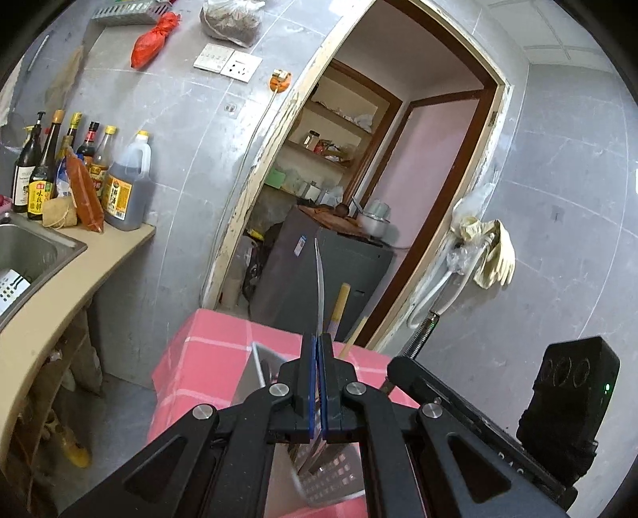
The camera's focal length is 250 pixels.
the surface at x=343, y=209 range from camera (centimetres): 145.5
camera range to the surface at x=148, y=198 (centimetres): 54.4
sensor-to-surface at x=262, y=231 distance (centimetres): 189.8
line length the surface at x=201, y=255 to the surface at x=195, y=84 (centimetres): 49.9
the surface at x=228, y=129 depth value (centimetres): 52.8
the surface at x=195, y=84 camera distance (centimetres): 43.8
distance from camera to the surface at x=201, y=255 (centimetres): 66.3
